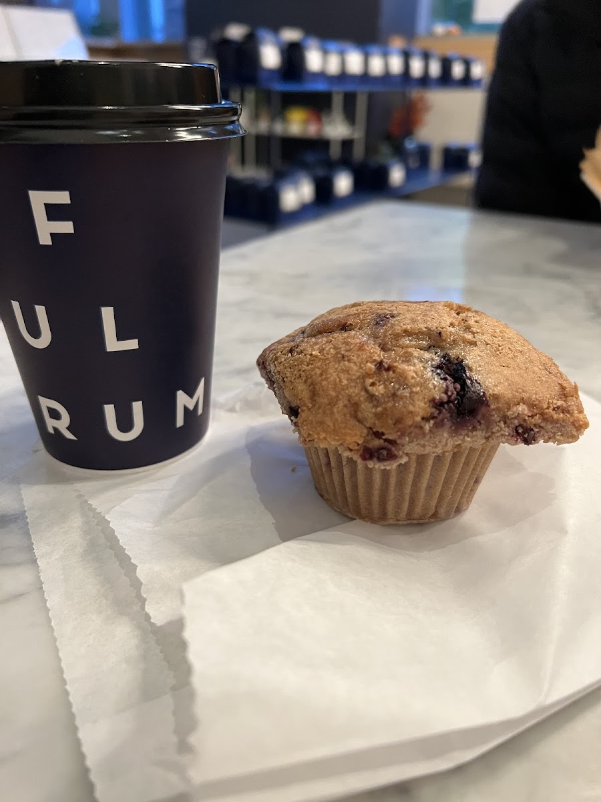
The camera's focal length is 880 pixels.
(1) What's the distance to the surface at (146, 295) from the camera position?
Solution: about 310 millimeters
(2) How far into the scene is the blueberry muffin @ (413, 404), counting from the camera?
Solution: about 281 millimeters
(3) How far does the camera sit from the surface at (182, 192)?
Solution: about 299 millimeters
